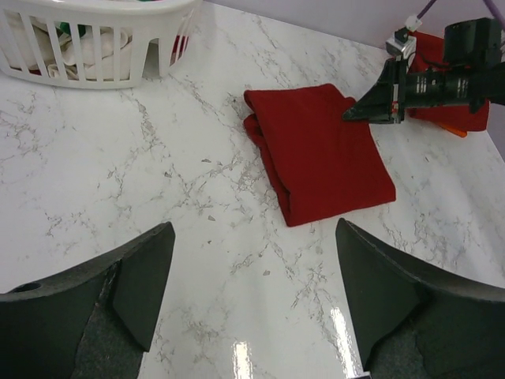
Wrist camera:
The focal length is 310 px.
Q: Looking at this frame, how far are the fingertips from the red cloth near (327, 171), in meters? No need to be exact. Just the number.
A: 0.38
